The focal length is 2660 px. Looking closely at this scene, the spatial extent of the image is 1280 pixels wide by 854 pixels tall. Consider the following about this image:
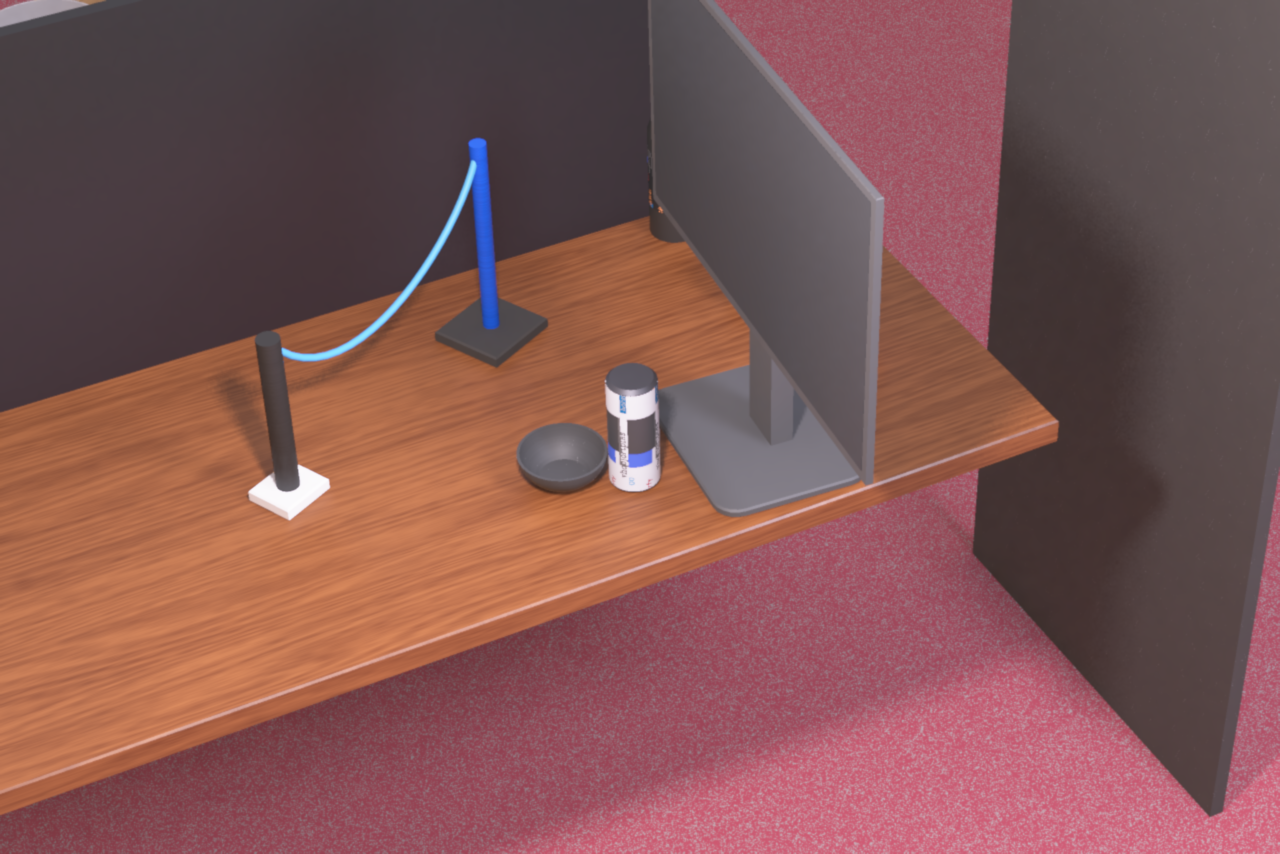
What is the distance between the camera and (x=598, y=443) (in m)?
2.757

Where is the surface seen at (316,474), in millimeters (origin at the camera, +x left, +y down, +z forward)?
(335, 49, 2749)

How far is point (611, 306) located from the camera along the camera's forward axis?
9.802 feet

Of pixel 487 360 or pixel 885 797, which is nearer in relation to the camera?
pixel 487 360

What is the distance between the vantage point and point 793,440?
9.122 feet

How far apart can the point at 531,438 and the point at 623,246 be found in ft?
1.299

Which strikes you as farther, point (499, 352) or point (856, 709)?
point (856, 709)

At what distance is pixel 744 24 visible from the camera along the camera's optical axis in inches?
193.51

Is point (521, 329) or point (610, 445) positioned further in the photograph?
point (521, 329)

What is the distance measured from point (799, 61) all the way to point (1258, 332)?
6.540 ft

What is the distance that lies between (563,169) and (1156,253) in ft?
2.522

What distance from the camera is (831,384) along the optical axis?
2.530m

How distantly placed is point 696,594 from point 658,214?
2.669ft

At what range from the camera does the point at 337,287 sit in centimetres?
332.6

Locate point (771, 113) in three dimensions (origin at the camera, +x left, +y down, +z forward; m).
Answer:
(-0.123, -0.294, 2.493)

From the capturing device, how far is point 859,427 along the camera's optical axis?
2490 millimetres

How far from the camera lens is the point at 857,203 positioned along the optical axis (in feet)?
7.713
